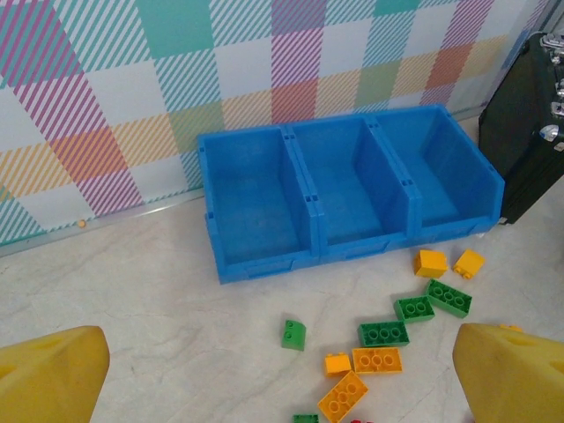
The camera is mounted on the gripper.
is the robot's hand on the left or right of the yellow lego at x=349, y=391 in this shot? left
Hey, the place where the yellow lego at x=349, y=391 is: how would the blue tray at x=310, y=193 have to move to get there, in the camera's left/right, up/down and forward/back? right by 0.042 m, down by 0.255 m, back by 0.079 m
